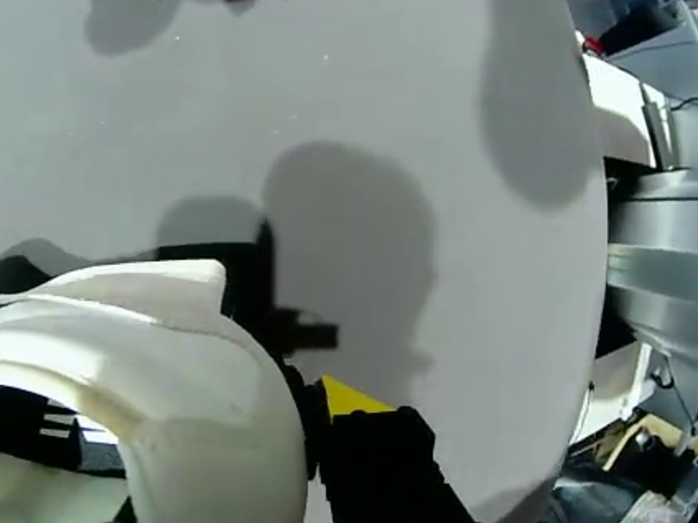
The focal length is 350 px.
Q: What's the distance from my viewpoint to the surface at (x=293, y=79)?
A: About 19.3cm.
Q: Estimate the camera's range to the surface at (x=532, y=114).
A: About 23.0cm.
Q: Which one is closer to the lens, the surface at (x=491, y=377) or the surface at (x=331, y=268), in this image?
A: The surface at (x=331, y=268).
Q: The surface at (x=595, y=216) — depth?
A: About 25.4cm.
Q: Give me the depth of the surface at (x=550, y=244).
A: About 24.5cm.
